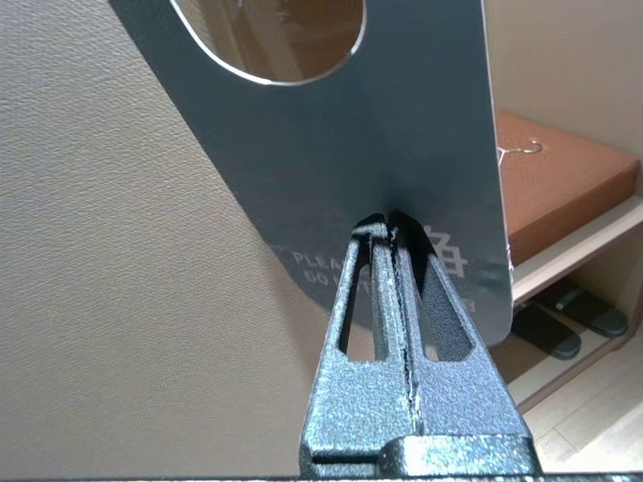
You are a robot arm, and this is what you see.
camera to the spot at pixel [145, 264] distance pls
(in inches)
7.7in from the camera.
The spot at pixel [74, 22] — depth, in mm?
It's roughly 142mm from the lens.
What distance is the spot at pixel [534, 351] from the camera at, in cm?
I'd estimate 104.1cm.
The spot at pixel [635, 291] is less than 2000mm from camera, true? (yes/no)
Yes.
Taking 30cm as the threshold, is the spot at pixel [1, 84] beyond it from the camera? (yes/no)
No.
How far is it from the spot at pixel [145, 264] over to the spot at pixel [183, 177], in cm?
4.4cm
